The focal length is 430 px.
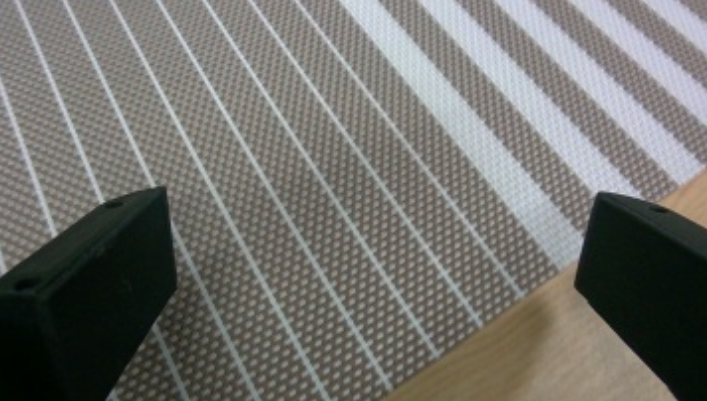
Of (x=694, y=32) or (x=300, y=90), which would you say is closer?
(x=300, y=90)

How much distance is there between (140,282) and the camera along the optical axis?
7.4 centimetres

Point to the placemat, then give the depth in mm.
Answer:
(312, 153), 115 mm

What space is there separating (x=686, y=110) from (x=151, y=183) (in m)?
0.15

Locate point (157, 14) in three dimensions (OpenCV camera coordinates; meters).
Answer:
(-0.061, -0.058, 0.130)

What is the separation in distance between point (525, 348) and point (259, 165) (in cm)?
7.8

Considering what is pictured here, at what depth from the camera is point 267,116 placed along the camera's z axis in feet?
0.39

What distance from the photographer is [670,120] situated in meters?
0.13

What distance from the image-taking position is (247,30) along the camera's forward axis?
0.13 metres

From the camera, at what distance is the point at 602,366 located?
0.10 meters

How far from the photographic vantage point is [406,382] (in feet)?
0.31

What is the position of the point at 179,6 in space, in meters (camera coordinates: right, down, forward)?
(-0.055, -0.061, 0.132)

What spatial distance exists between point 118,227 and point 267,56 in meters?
0.08

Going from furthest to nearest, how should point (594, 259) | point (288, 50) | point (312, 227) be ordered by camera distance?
point (288, 50)
point (312, 227)
point (594, 259)

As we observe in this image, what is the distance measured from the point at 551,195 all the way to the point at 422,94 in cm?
4.5

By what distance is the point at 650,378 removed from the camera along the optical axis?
99 mm

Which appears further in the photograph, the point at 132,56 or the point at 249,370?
the point at 132,56

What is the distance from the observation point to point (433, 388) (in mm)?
95
